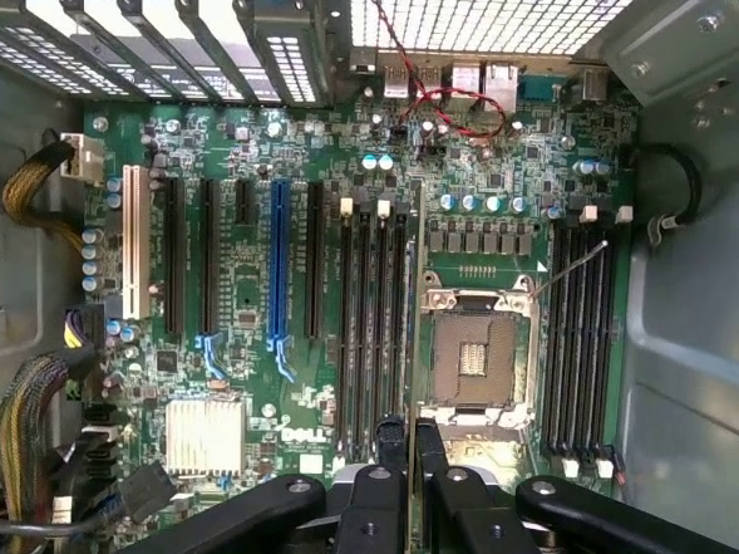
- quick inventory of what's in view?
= A green motherboard with card and memory slots, an empty CPU socket, a pale heatsink, cable bundles, a metal case and a black gripper holding a thin board.
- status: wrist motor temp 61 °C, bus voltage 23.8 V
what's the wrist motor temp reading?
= The wrist motor is at 61 °C.
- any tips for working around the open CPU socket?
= Keep the fingers and any loose parts off the contacts in the middle, since they're easily damaged.
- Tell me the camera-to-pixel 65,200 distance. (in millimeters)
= 279
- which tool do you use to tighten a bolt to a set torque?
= a torque wrench
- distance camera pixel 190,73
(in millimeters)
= 239
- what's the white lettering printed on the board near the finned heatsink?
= DELL
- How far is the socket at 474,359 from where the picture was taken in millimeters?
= 295
